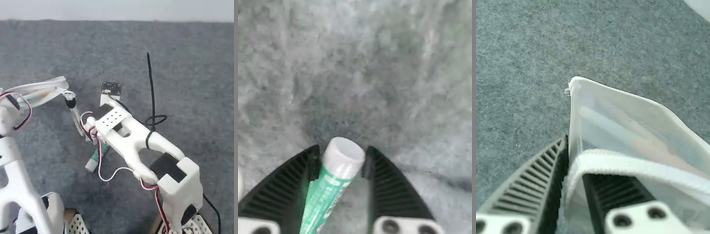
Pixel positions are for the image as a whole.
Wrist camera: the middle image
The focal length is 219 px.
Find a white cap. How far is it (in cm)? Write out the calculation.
Location: (338, 168)
Endpoints: (325, 149), (361, 167)
Size in the image = √((361 − 325)² + (167 − 149)²) = 40 px
True size ≈ 2.2 cm
Depth = focal length × true size / size in the image = 219 × 2.2 / 40 = 12.0 cm
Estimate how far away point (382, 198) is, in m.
0.09
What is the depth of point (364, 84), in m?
0.11
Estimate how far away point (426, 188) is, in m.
0.14
